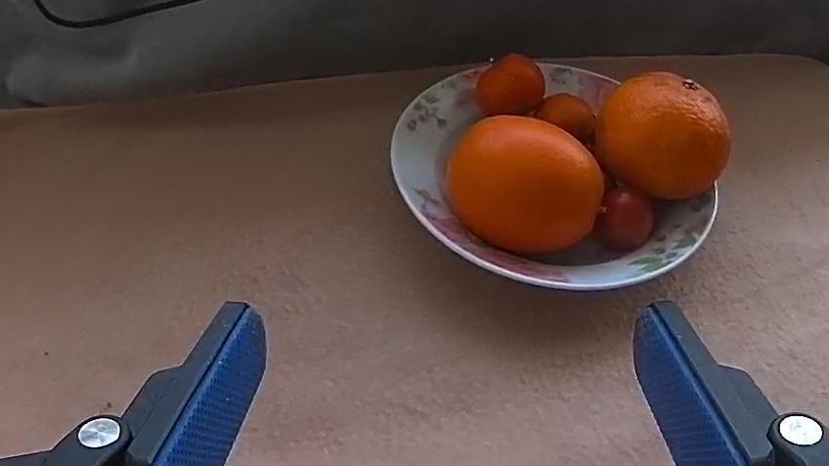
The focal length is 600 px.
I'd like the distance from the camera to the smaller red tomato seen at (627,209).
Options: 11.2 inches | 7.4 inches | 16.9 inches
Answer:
11.2 inches
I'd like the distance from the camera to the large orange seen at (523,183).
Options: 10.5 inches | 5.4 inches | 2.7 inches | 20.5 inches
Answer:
10.5 inches
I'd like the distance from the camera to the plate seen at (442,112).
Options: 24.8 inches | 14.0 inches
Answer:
14.0 inches
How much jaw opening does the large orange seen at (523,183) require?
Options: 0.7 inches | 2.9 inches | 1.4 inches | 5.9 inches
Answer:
2.9 inches
